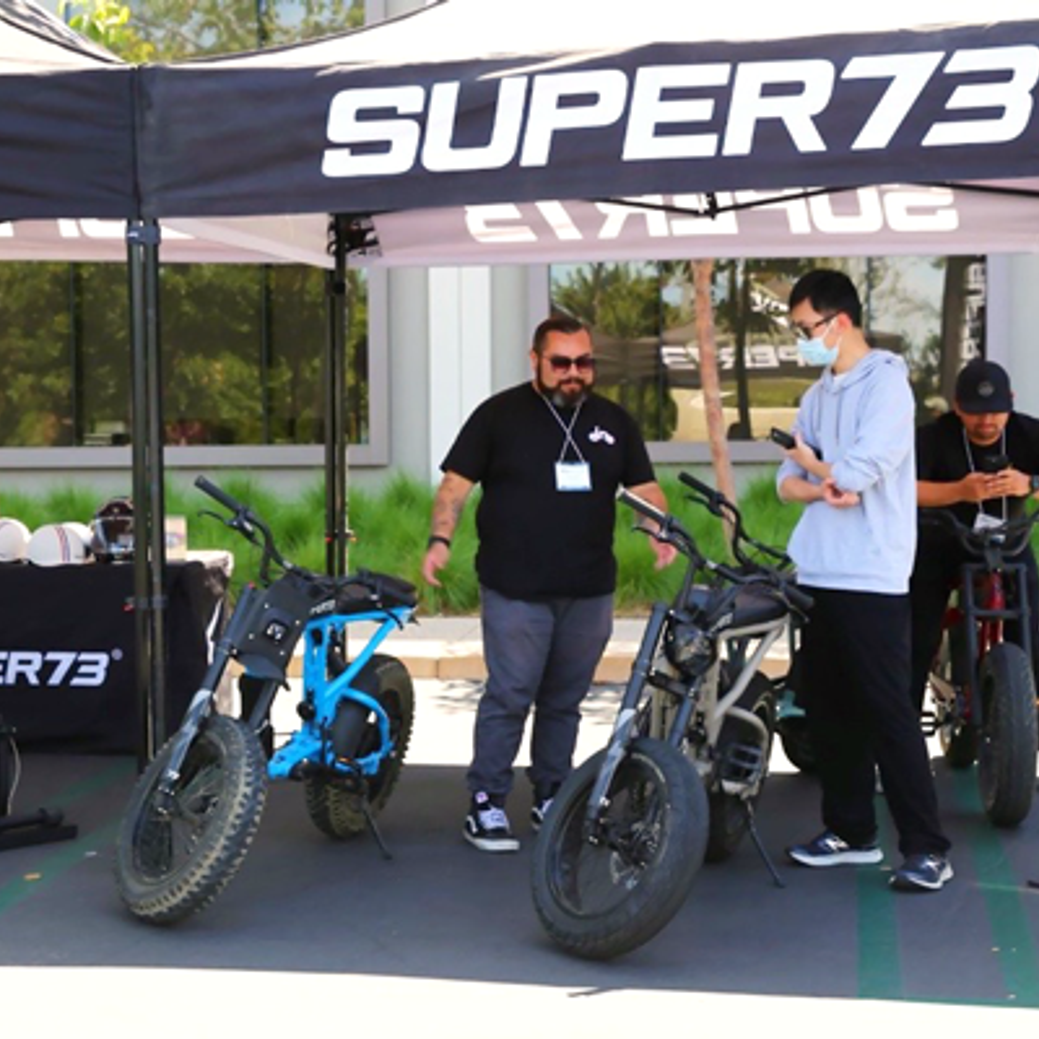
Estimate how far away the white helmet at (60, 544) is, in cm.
908.6
